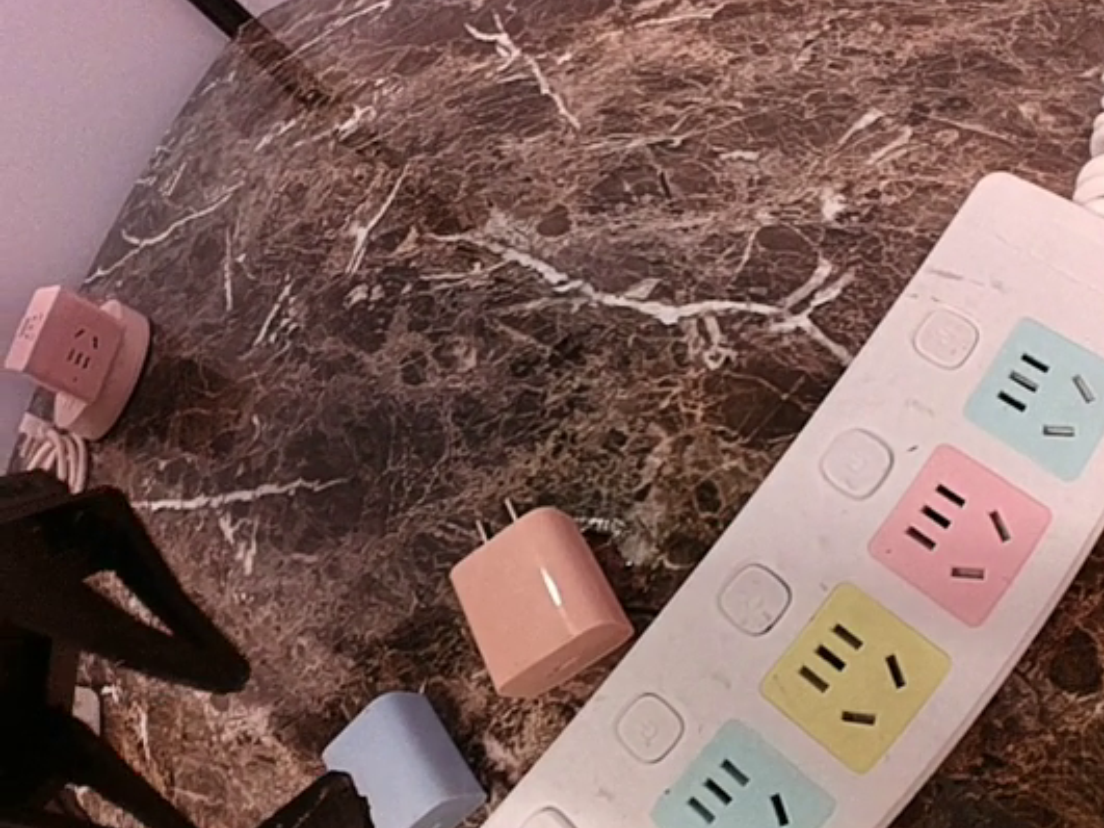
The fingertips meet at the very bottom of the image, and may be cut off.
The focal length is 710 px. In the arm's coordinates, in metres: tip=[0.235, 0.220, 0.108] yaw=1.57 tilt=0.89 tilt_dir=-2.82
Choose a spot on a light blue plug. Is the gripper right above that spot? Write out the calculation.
Light blue plug: pixel (404, 762)
Spot straight below the gripper: (758, 787)
Error right in the picture ≈ -0.110 m
Error up in the picture ≈ 0.003 m
Picture right, in the arm's axes = (cos(yaw), sin(yaw)) = (cos(1.57), sin(1.57)) = (0.001, 1.000)
Picture up, in the arm's axes = (-sin(yaw), cos(yaw)) = (-1.000, 0.001)
Move = error right × picture right + error up × picture up = -0.110 × (0.001, 1.000) + 0.003 × (-1.000, 0.001) = (-0.003, -0.110) m
Target = tip + move = (0.235, 0.220) + (-0.003, -0.110) = (0.232, 0.110) m
Length of the move = √((-0.003)² + (-0.110)²) = 0.110 m
Lined up (within 0.02 m)? 0.110 ≥ 0.02, so no
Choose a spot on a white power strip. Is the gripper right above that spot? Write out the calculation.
White power strip: pixel (816, 668)
Spot straight below the gripper: (758, 787)
Error right in the picture ≈ 0.014 m
Error up in the picture ≈ 0.028 m
Picture right, in the arm's axes = (cos(yaw), sin(yaw)) = (cos(1.57), sin(1.57)) = (0.001, 1.000)
Picture up, in the arm's axes = (-sin(yaw), cos(yaw)) = (-1.000, 0.001)
Move = error right × picture right + error up × picture up = 0.014 × (0.001, 1.000) + 0.028 × (-1.000, 0.001) = (-0.028, 0.014) m
Target = tip + move = (0.235, 0.220) + (-0.028, 0.014) = (0.207, 0.234) m
Length of the move = √((-0.028)² + 0.014²) = 0.031 m
Lined up (within 0.02 m)? 0.031 ≥ 0.02, so no
